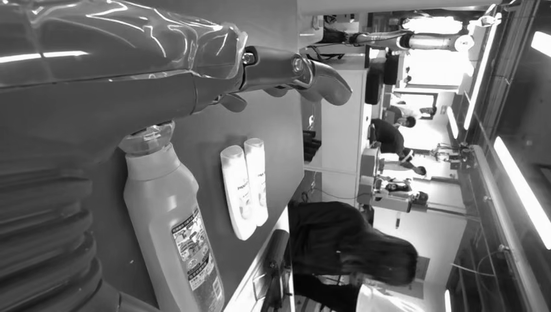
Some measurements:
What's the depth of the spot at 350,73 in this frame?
6.8 ft
